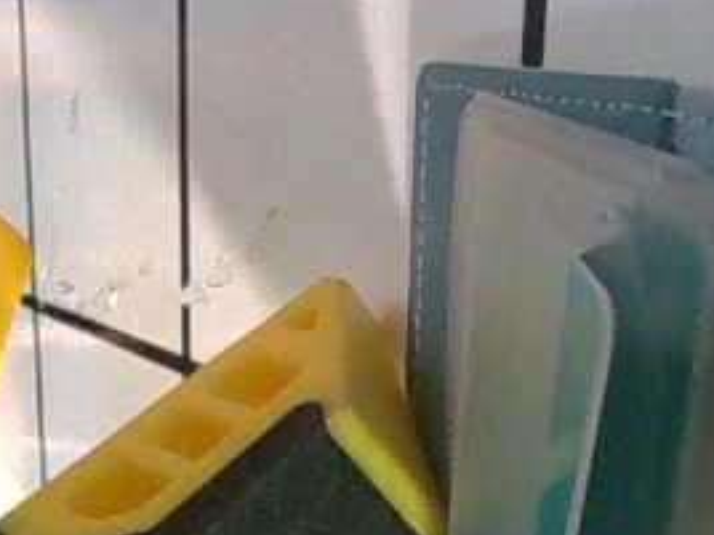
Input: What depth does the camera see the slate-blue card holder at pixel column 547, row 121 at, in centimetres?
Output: 12.2 centimetres
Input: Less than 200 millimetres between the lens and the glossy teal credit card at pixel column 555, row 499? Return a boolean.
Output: True
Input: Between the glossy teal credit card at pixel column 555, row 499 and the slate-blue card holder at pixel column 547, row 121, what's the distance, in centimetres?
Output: 5.1 centimetres
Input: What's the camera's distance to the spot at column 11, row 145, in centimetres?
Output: 31.1 centimetres
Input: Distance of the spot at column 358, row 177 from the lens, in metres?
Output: 0.165 metres
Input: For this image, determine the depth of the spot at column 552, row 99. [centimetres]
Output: 12.7 centimetres
